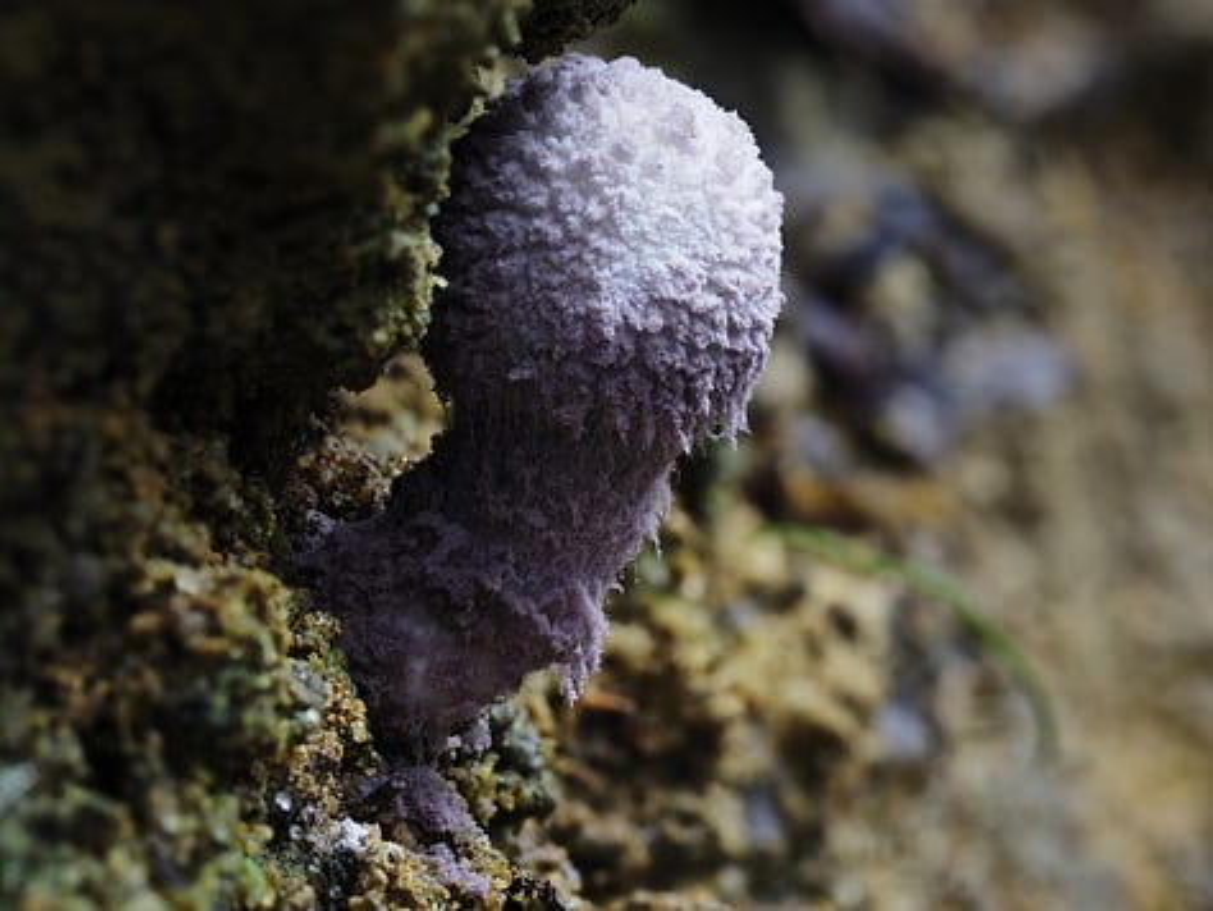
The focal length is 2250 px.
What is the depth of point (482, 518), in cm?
8.1
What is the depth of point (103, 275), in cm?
6.8
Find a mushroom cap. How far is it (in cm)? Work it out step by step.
Position in the image: (605, 259)
Endpoints: (600, 60), (610, 433)
Size in pixels = √((610 − 600)² + (433 − 60)²) = 373 px
Physical size ≈ 1.3 cm
Depth = focal length × physical size / size in pixels = 2250 × 1.3 / 373 = 7.8 cm
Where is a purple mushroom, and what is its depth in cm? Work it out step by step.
Position in the image: (556, 385)
Endpoints: (408, 753), (679, 88)
Size in pixels = √((679 − 408)² + (753 − 88)²) = 718 px
Physical size ≈ 2.5 cm
Depth = focal length × physical size / size in pixels = 2250 × 2.5 / 718 = 7.8 cm
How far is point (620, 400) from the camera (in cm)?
7.8
